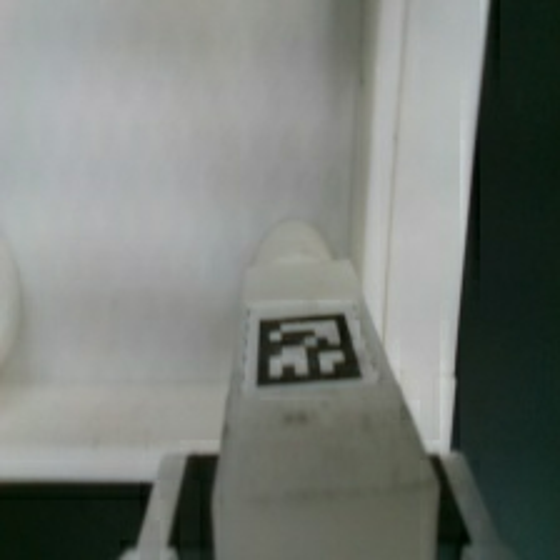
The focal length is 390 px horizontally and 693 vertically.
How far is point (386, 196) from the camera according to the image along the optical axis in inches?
4.40

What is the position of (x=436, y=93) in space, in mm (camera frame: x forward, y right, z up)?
(107, 41, 28)

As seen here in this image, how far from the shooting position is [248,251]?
0.469 feet

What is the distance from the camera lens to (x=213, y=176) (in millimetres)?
140

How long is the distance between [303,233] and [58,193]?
9.0 centimetres

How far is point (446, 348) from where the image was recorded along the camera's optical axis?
117 mm

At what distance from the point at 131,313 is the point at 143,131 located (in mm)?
39

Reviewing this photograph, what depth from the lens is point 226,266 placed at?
14.4 centimetres

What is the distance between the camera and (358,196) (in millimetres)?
123

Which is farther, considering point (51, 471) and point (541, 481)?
point (541, 481)

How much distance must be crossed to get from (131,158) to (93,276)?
3.0cm

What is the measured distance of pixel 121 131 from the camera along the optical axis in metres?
0.14

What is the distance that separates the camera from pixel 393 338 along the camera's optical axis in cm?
11.8

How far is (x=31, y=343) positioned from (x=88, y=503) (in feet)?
0.14

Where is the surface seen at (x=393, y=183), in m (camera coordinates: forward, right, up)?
(0.111, 0.031, 0.015)

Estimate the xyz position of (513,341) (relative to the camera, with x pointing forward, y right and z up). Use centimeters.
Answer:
(14.4, 8.3, -1.3)

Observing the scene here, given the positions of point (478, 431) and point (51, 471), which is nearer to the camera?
point (51, 471)

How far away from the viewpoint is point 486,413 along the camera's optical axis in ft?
0.49

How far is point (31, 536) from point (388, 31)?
7.11 inches
